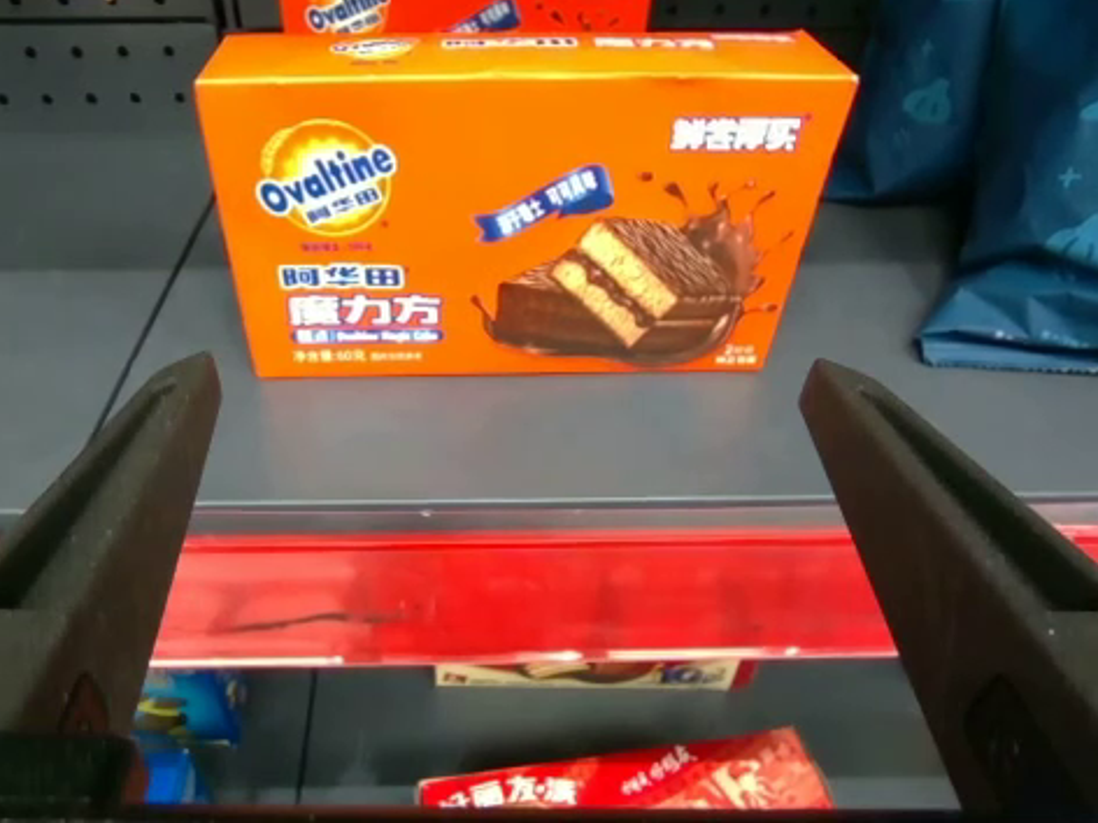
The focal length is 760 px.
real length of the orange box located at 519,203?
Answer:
183 mm
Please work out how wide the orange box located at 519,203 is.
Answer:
109 mm
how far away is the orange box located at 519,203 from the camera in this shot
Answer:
233 mm
